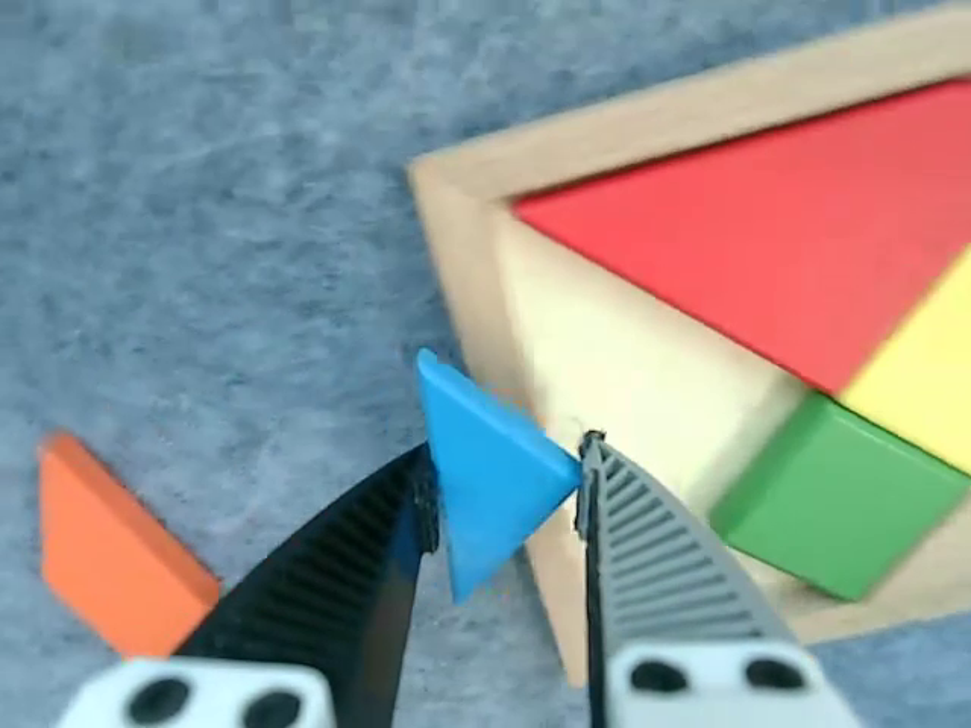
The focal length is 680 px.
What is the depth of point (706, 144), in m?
0.110
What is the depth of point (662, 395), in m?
0.132
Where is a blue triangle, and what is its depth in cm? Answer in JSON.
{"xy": [478, 434], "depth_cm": 11.9}
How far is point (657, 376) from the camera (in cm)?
13.0
